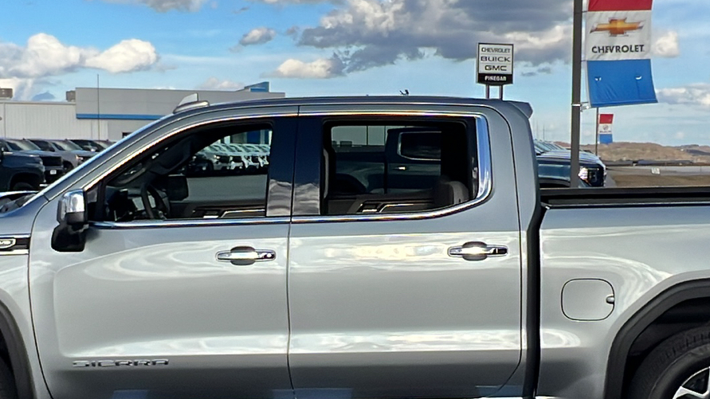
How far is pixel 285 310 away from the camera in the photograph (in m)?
4.71

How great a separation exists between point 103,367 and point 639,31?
1080 cm

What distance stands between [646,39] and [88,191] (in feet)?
34.7

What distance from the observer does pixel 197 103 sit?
17.3 feet

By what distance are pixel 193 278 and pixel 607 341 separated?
1897 mm

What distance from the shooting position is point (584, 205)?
552 cm

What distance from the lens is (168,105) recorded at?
69.9 metres

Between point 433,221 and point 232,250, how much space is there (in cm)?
92

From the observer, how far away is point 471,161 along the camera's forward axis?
501 centimetres

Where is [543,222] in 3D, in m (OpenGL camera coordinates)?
(0.85, -0.11, -4.80)

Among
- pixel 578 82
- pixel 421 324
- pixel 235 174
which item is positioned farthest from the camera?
pixel 578 82

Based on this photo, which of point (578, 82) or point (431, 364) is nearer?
point (431, 364)

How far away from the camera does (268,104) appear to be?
5046 mm

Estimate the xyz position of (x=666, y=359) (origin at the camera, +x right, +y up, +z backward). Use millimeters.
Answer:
(1422, -731, -4788)

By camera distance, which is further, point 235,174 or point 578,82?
point 578,82

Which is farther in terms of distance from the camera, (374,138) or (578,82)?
(578,82)

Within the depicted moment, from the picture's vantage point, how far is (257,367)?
4.72m

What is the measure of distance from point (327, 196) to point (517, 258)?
100 cm

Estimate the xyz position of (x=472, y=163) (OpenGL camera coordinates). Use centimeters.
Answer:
(55, 17, -500)

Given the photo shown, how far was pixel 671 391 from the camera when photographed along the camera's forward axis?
4.78 meters

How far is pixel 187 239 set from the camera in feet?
15.6

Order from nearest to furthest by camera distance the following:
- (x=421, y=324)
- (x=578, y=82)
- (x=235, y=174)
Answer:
(x=421, y=324) → (x=235, y=174) → (x=578, y=82)

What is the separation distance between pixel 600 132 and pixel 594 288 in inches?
1584
